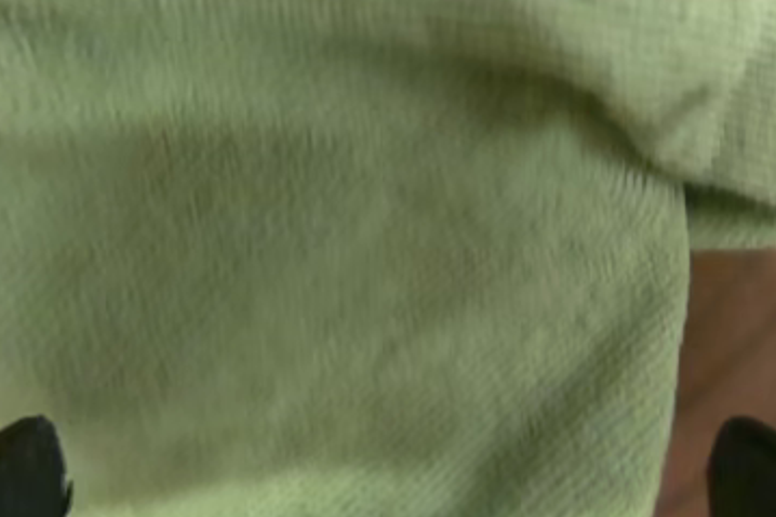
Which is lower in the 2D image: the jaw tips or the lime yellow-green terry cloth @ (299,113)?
the jaw tips
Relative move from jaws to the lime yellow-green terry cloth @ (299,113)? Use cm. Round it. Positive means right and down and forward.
[-1, -4, 2]
